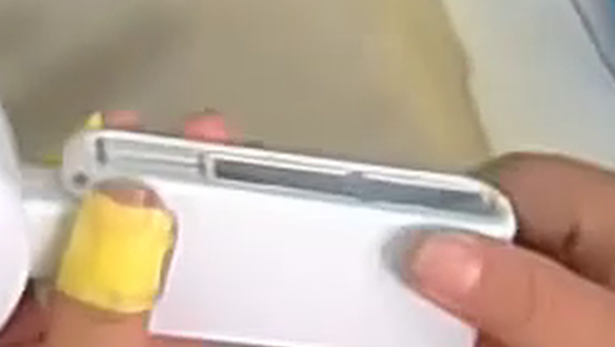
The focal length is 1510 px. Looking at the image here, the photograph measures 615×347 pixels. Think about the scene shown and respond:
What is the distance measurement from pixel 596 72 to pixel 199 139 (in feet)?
0.62

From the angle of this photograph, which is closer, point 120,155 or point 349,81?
point 120,155

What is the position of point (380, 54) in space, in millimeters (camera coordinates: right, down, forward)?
(24, -40, 504)

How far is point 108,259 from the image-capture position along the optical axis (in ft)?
1.05

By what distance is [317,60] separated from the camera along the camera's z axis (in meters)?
0.51

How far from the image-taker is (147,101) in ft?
1.66

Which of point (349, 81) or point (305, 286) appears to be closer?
point (305, 286)

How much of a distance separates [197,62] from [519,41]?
0.11 meters

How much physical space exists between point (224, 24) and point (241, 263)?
0.19 m

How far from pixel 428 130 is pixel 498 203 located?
0.13 metres

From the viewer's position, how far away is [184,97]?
19.87 inches

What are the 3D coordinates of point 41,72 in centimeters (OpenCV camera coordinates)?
(-8.7, -3.3, 50.2)

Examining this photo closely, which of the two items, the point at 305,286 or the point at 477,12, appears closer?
the point at 305,286

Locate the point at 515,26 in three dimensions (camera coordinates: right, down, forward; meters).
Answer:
(0.070, -0.049, 0.502)

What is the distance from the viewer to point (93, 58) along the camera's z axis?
1.662 feet

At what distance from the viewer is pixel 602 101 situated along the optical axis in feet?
1.59

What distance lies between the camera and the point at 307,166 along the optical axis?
352 mm

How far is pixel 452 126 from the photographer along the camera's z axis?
48.8 cm

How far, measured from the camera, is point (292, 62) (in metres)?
0.51

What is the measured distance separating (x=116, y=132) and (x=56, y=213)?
0.03 meters
